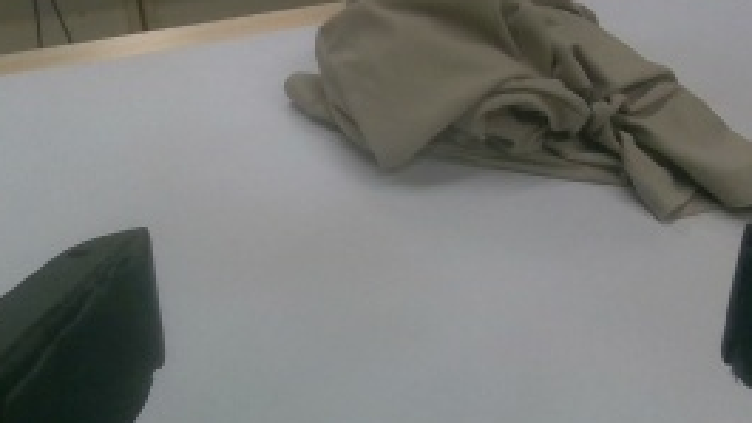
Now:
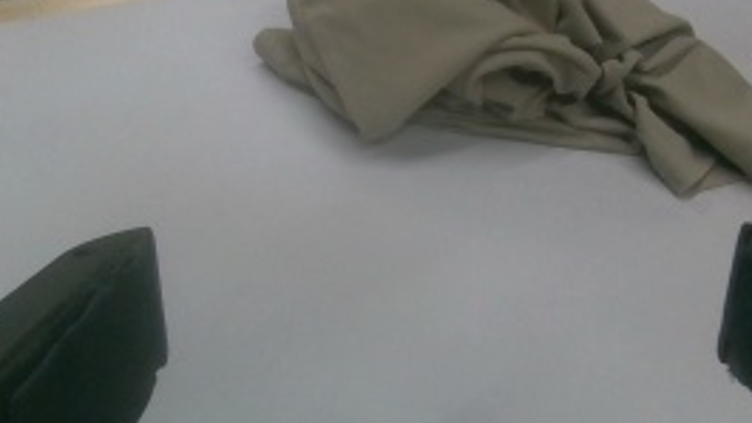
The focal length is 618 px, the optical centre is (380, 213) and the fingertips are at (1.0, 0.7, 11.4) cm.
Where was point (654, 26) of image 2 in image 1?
[639, 73]
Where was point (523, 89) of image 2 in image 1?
[522, 126]
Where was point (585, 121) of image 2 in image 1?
[577, 155]
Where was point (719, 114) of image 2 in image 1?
[698, 150]
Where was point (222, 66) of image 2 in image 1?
[254, 106]
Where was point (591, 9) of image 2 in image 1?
[581, 58]
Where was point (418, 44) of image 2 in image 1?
[430, 85]
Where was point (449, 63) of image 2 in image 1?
[457, 103]
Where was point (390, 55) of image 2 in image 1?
[405, 95]
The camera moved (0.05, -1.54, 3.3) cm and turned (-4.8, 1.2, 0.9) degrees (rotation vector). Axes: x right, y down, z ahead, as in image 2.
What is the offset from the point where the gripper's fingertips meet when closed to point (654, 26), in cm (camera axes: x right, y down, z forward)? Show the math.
Match in image 1: (639, 73)
Lens distortion: small
Without the rotation = (639, 73) rotated by (4.8, -1.2, -0.9) degrees = (627, 15)
Disparity in x = 627 − 654 = -27 px
Pixels from centre = 627 − 380 = 247 px
Depth = (focal length × move right − pixels from centre × move ahead) / disparity = (618 × 0.05 − 247 × 3.3) / (-27) = (30.9 − 815.1) / (-27) = -784.2 / (-27) = 29.0 cm
Right of the camera = (x − centre x) × depth / focal length = (654 − 380) × 29.0 / 618 = 12.9 cm
Down from the camera = (y − centre y) × depth / focal length = (26 − 213) × 29.0 / 618 = -8.8 cm
Offset = (right, down, depth) − fingertips = (12.9, -8.8, 29.0) − (1.0, 0.7, 11.4) = (11.9, -9.5, 17.6) cm
If I closed now, would that point be between the fingertips? no
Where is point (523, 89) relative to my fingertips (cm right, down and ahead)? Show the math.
Match in image 1: (522, 126)
Lens distortion: small
Without the rotation = (522, 126) rotated by (4.8, -1.2, -0.9) degrees = (509, 71)
Disparity in y = 71 − 89 = -18 px
Pixels from centre = 71 − 213 = -142 px
Depth = (focal length × move down − pixels from centre × move ahead) / disparity = (618 × (-1.54) − (-142) × 3.3) / (-18) = (-951.72 − (-468.6)) / (-18) = -483.12 / (-18) = 26.8 cm
Right of the camera = (x − centre x) × depth / focal length = (523 − 380) × 26.8 / 618 = 6.2 cm
Down from the camera = (y − centre y) × depth / focal length = (89 − 213) × 26.8 / 618 = -5.4 cm
Offset = (right, down, depth) − fingertips = (6.2, -5.4, 26.8) − (1.0, 0.7, 11.4) = (5.2, -6.1, 15.4) cm
If I closed now, would that point be between the fingertips? no
